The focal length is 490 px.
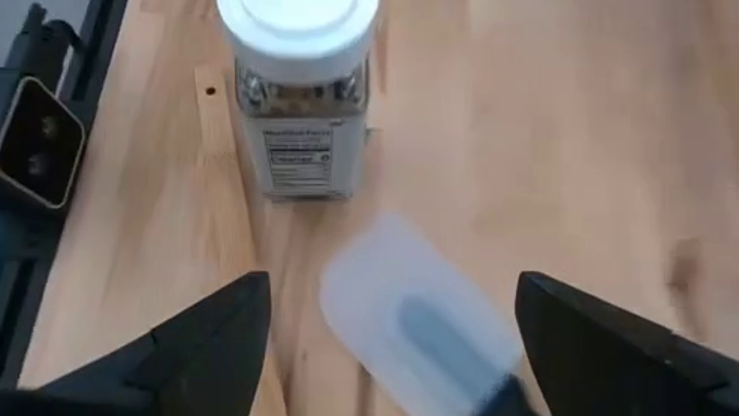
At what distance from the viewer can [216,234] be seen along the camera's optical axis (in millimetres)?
213

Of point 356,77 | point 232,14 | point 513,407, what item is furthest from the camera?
point 513,407

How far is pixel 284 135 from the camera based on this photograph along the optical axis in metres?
0.165

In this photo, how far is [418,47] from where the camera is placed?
259 millimetres

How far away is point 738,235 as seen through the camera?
234mm

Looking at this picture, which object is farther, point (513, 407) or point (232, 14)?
point (513, 407)

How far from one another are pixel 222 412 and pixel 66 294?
0.159 m

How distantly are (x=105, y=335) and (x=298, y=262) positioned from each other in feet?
0.275

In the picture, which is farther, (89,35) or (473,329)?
(89,35)

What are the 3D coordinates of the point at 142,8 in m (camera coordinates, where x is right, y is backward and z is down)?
(-0.120, -0.255, -0.106)

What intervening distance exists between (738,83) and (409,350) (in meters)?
0.232

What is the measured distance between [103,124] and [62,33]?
0.146 feet

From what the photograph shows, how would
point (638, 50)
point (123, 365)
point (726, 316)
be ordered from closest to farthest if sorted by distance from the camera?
point (123, 365) → point (726, 316) → point (638, 50)

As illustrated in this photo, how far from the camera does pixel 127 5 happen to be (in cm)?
25.5

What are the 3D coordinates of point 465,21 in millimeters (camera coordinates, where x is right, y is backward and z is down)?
(52, -268, -101)

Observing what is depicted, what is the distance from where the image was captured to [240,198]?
0.220 meters

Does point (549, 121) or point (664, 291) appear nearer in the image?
point (664, 291)

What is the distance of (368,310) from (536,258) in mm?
81

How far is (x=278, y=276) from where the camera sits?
0.209 metres

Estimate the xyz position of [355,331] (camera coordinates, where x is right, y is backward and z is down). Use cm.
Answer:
(-0.6, -19.9, 5.1)

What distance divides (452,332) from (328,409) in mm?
58

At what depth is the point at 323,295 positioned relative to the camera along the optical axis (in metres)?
0.205

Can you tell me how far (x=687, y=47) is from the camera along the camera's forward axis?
27.4cm
